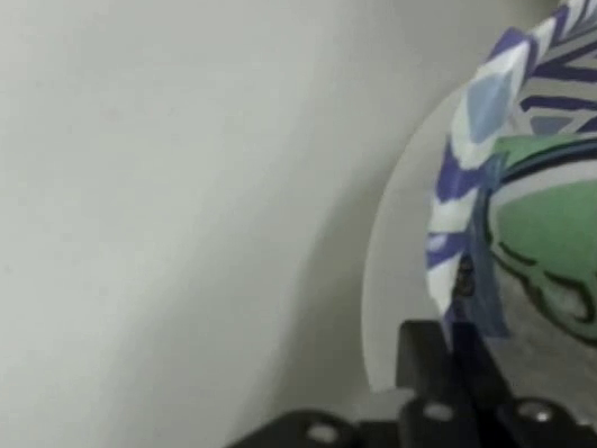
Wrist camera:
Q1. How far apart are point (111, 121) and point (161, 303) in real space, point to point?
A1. around 49 millimeters

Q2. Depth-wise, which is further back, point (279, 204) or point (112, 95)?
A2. point (279, 204)

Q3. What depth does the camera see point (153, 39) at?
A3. around 208 millimeters

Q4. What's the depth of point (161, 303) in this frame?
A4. around 218 millimeters

